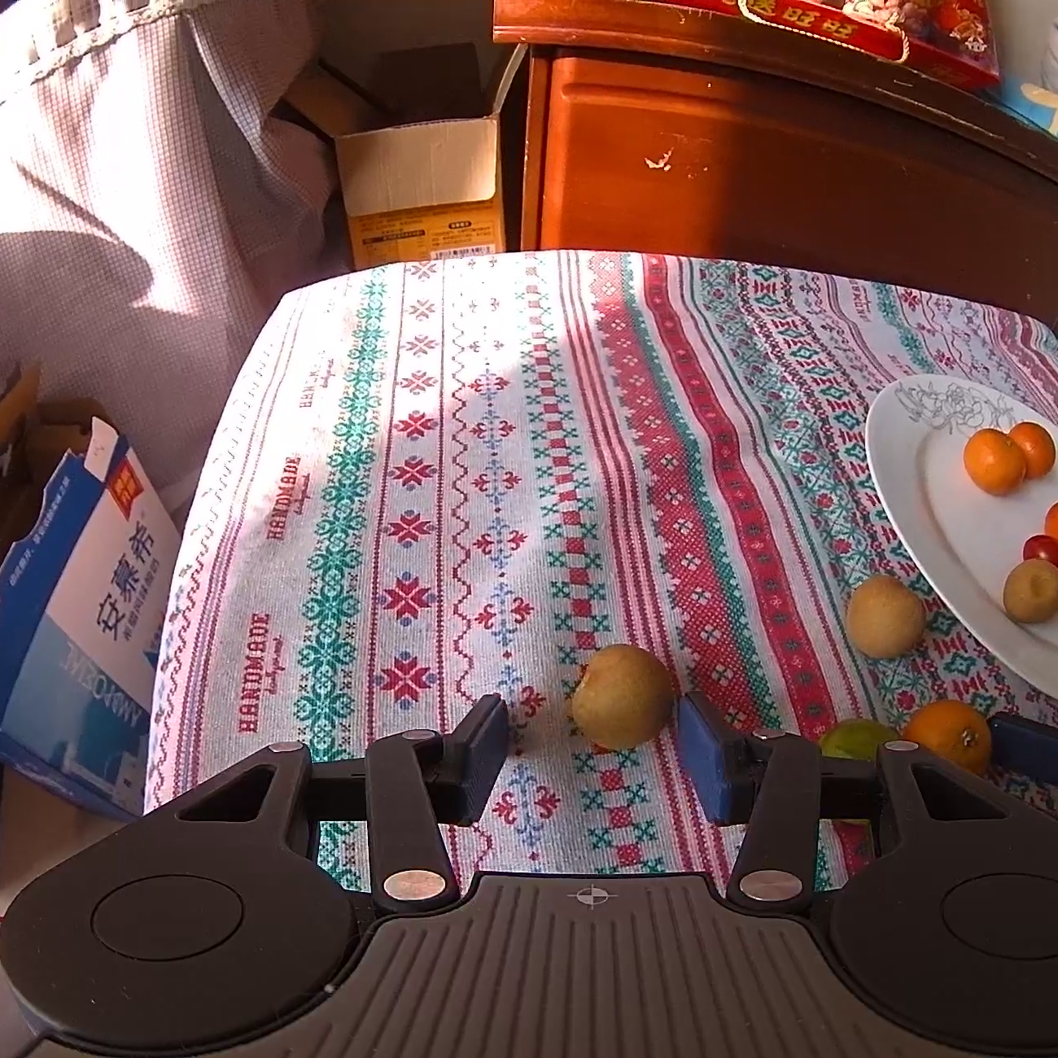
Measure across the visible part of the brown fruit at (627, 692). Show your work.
Real span ~ 2.8 cm
Edges: (601, 745), (647, 653)
Span in pixels = sqrt((647 - 601)**2 + (745 - 653)**2) = 103 px
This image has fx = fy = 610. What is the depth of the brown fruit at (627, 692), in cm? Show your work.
Distance = focal length * real span / span in pixels = 610 * 2.8 / 103 = 16.6 cm
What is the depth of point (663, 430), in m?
0.252
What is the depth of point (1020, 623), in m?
0.204
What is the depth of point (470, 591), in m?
0.196
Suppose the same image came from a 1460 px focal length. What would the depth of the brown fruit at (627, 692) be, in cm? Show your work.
Distance = focal length * real span / span in pixels = 1460 * 2.8 / 103 = 39.7 cm
